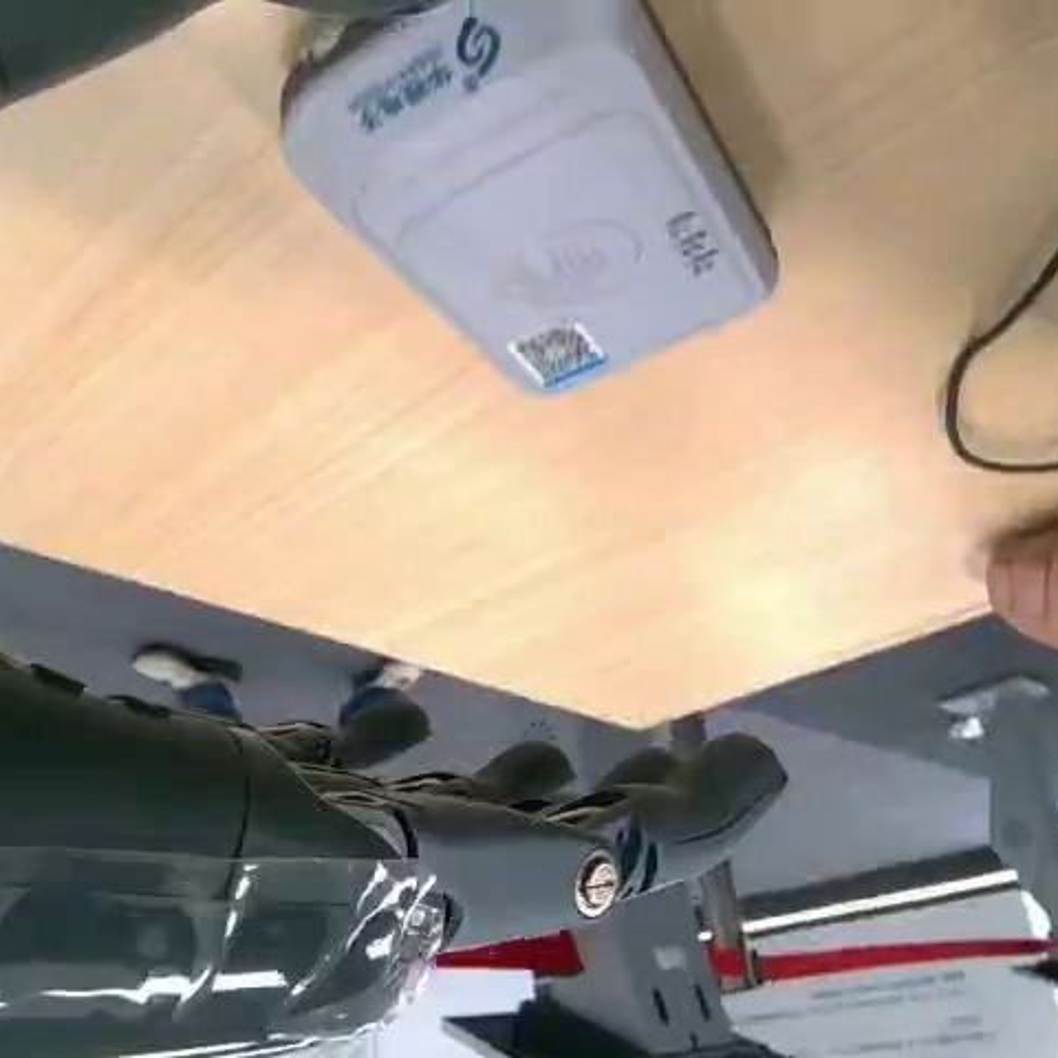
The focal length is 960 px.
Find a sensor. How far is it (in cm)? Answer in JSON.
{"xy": [534, 186], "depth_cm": 22.7}
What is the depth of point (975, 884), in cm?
580.2
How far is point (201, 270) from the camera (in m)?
0.271
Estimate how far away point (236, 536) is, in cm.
40.8
